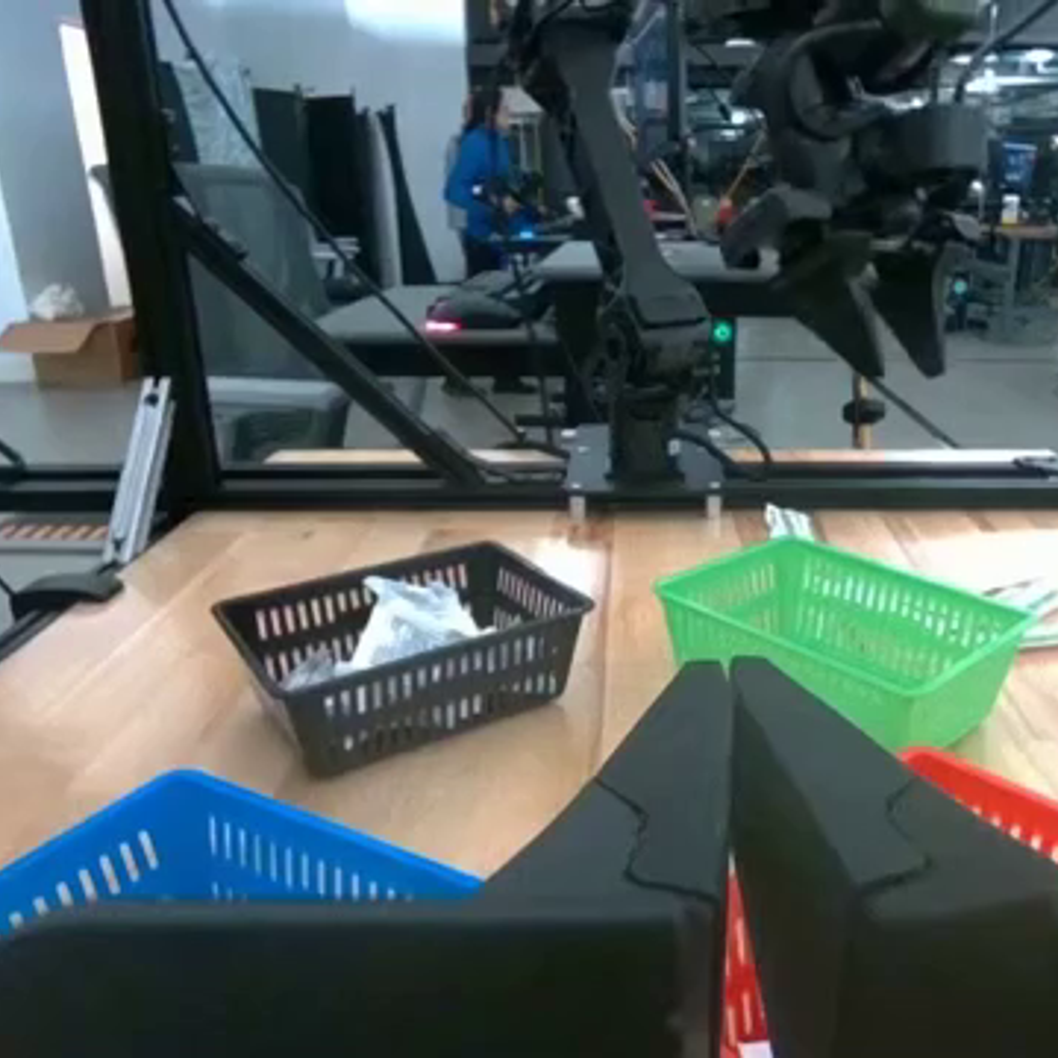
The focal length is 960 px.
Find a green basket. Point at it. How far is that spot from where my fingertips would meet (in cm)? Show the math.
Where the fingertips would meet: at (740, 695), depth ≈ 10.9 cm
Green basket: at (889, 642), depth ≈ 50.6 cm
Forward = object depth - fingertip depth = 50.6 - 10.9 = 39.7 cm
Right of the fingertips ≈ 11.8 cm
Down from the fingertips ≈ 3.9 cm
Total distance = √(forward² + right² + down²) = √(39.7² + 11.8² + 3.9²) = 41.6 cm
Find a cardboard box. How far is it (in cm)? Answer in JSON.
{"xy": [83, 351], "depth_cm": 400.2}
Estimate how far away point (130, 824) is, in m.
0.310
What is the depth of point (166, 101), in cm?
71.6
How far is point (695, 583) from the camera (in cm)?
50.2
